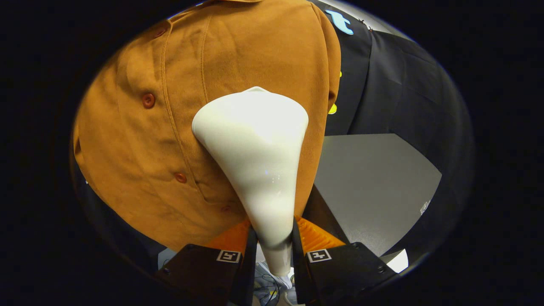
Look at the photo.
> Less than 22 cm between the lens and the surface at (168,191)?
yes
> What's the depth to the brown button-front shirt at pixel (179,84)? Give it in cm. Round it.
8 cm
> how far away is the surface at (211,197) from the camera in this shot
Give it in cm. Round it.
15 cm
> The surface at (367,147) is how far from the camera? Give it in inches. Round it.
12 in
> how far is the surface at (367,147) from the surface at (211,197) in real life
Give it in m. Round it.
0.37 m
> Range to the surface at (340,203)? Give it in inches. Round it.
7 in
